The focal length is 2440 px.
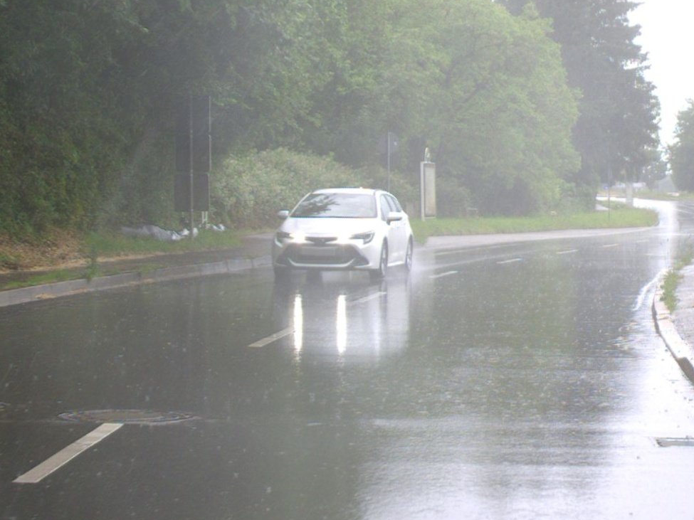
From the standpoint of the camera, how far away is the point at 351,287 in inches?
1520

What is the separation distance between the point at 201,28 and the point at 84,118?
5.21 meters

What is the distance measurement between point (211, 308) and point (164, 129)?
4.63m

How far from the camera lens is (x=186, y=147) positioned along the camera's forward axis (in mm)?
48494

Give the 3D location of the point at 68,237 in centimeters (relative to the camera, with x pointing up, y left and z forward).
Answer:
(37, 450, 3958)

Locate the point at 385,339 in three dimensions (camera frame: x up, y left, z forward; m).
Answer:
(-1.26, -0.62, 38.97)

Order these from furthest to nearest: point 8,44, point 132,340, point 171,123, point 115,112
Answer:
point 171,123, point 132,340, point 115,112, point 8,44

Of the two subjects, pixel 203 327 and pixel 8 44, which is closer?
pixel 8 44

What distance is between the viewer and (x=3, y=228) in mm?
36263

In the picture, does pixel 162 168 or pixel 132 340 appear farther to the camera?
pixel 162 168

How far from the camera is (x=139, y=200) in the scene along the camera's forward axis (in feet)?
149

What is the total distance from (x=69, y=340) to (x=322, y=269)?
13.8 feet

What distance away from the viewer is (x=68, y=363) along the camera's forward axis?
129 ft

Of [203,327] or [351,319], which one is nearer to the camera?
[351,319]

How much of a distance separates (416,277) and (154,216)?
9453 mm

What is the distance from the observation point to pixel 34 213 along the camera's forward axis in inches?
1508

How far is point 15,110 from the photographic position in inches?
1426

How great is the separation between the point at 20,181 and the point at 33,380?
327cm

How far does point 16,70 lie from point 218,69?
10.7 meters

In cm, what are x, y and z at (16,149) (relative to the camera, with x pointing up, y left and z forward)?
(164, 493, 3656)

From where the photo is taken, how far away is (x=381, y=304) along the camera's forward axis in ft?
127

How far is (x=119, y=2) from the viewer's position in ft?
131

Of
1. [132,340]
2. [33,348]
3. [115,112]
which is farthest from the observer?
[132,340]
